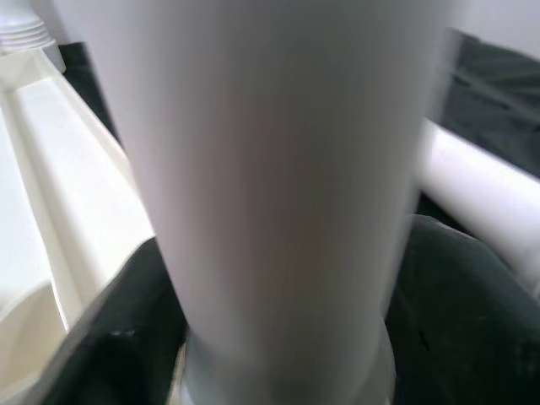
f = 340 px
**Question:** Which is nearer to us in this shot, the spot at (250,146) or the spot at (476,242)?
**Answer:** The spot at (250,146).

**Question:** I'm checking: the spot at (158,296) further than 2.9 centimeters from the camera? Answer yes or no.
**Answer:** Yes.

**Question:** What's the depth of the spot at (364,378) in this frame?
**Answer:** 6.5 centimeters.

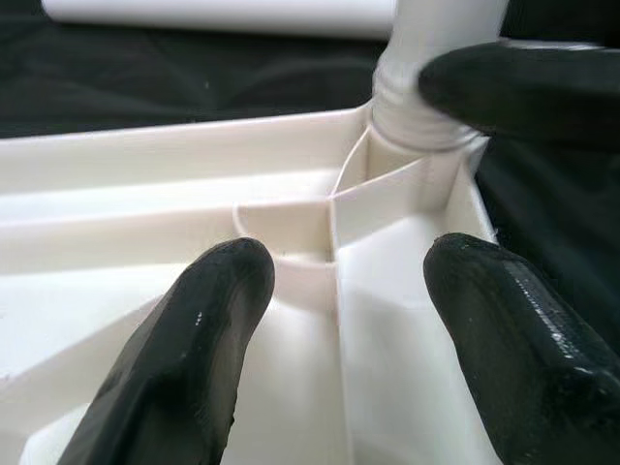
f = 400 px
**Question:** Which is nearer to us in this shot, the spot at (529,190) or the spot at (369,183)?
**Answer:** The spot at (369,183).

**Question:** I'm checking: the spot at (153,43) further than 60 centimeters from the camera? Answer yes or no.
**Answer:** No.

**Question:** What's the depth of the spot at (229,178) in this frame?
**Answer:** 18.9 centimeters.

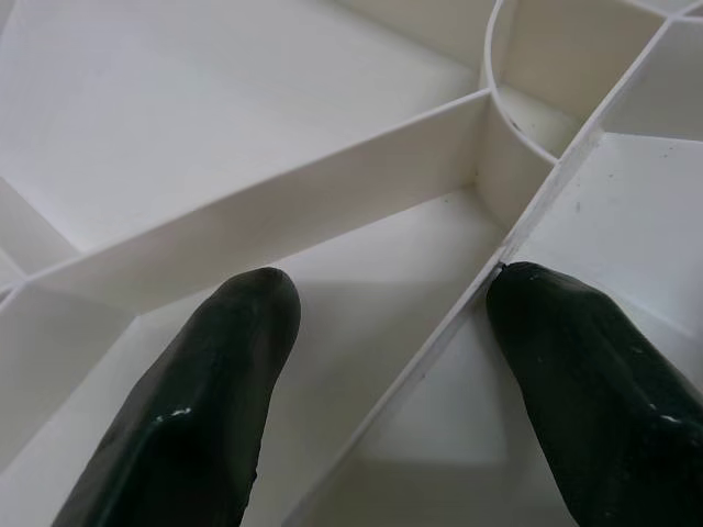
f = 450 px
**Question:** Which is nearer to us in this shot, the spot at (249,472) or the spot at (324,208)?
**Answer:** The spot at (249,472).

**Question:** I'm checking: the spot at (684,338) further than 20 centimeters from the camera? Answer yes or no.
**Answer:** No.

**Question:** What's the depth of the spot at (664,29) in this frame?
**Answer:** 9.0 centimeters.

